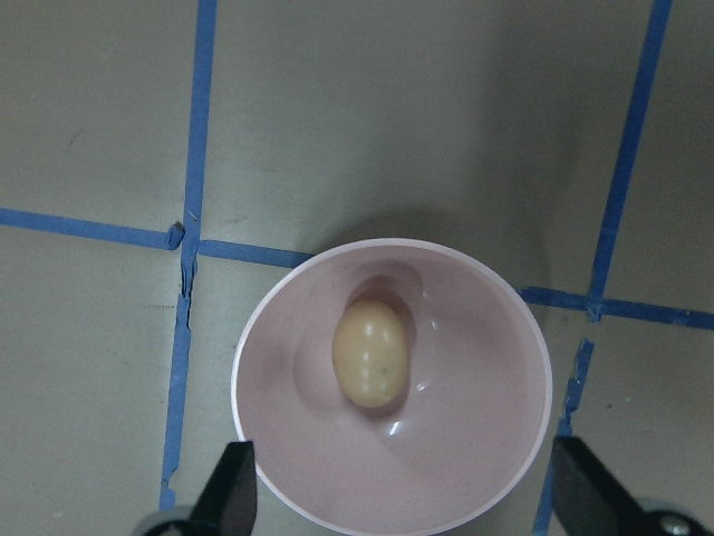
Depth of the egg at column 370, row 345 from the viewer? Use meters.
0.269 meters

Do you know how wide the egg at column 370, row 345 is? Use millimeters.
41 millimeters

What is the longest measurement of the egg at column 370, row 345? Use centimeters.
5.8 centimeters

